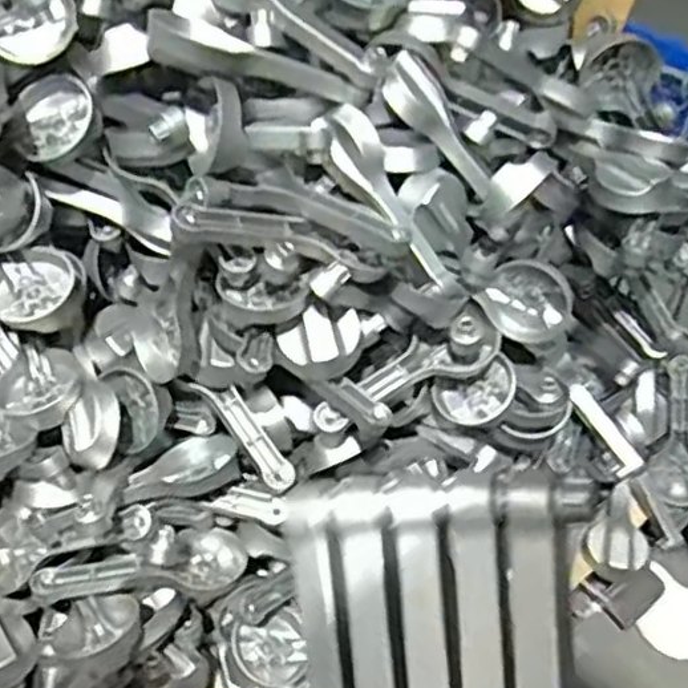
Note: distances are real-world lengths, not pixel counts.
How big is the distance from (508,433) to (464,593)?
382 millimetres

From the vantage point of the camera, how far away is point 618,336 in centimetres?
76.1

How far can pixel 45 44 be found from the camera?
49.7 cm

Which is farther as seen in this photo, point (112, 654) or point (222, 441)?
point (222, 441)

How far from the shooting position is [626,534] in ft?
2.470

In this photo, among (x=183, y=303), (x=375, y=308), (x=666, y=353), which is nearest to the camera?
(x=183, y=303)

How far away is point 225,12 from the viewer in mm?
514

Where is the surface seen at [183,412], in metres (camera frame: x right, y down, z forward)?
(-0.112, 0.048, 0.568)

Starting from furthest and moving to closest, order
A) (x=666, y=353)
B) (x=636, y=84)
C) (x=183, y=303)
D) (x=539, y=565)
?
(x=666, y=353) > (x=636, y=84) > (x=183, y=303) > (x=539, y=565)

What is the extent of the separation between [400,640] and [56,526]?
1.179 ft

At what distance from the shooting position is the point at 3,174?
493mm

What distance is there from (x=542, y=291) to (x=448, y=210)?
81 millimetres

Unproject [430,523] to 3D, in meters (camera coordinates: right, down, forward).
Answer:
(0.025, 0.051, 0.235)

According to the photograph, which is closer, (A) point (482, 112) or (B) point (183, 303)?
(B) point (183, 303)

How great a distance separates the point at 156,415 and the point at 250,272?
12.0cm

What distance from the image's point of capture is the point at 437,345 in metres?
0.565

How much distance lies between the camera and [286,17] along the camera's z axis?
51.0 cm

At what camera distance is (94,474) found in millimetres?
526

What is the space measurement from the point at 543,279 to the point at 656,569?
1.646 ft

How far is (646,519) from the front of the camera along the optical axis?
769 mm

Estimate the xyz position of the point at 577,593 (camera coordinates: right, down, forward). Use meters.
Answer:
(0.210, 0.225, 0.753)

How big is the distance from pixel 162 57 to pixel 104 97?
75 millimetres

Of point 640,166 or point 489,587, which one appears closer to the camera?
point 489,587
